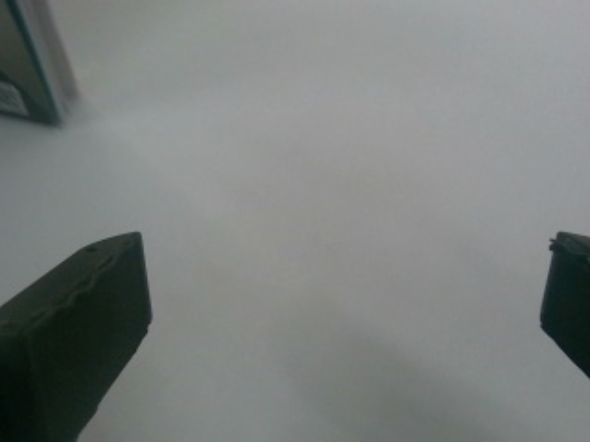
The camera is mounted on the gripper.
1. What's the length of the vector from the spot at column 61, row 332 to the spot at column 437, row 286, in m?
0.127
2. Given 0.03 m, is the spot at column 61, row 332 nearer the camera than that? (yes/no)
no
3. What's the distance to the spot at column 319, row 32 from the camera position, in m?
0.248
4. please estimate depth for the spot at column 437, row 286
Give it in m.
0.151
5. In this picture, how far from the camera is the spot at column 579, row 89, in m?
0.214
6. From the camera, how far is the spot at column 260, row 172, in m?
0.184
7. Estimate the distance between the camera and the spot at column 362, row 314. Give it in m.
0.146
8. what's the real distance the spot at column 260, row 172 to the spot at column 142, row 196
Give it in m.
0.053
